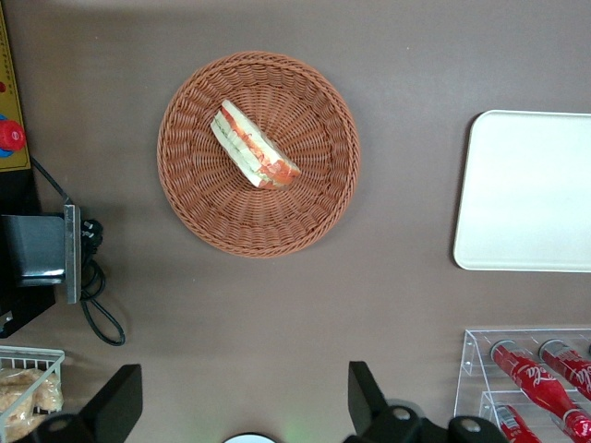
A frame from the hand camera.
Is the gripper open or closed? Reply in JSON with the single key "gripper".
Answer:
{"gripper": "open"}
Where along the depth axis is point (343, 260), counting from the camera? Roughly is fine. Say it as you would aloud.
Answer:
Twenty-four inches.
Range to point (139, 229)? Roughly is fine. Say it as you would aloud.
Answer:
Twenty-three inches.
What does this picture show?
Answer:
A robot's gripper is above a grey-brown surface with a sandwich in a round wicker basket, a white tray, red bottles in a clear bin and a white basket of packaged food.
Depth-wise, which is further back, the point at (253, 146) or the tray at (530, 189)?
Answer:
The tray.
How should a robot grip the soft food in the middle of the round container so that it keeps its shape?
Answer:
Gently, with light pressure
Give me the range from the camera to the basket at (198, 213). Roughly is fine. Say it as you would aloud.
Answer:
Twenty-two inches.
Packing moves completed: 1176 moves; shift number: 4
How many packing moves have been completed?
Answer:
1176 moves
